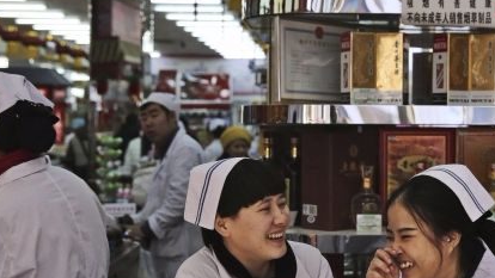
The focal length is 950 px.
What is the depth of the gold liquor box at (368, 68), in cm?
360.7
